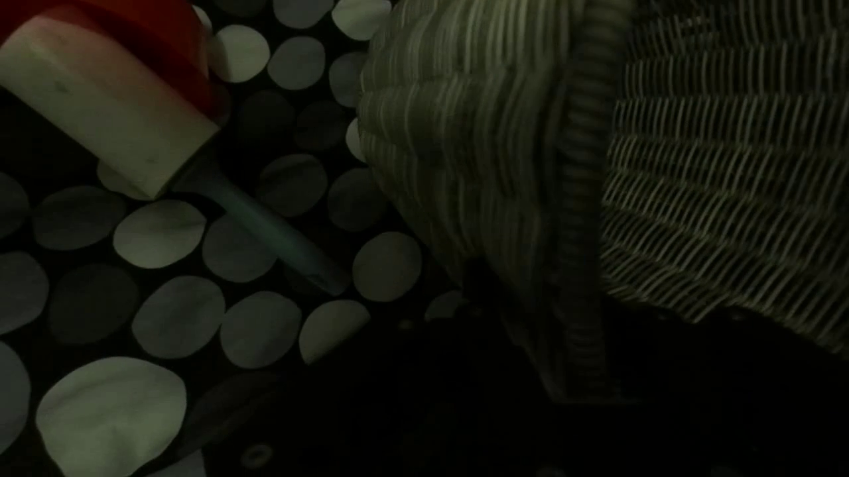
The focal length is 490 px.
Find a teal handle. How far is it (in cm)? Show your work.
Position in the image: (204, 181)
Edges: (188, 171), (350, 281)
Size in pixels = √((350 - 188)² + (281 - 171)²) = 196 px
True size ≈ 12.7 cm
Distance from the camera = focal length × true size / size in pixels = 490 × 12.7 / 196 = 31.8 cm
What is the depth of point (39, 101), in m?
0.27
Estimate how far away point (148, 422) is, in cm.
31.3
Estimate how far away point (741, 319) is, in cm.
12.5
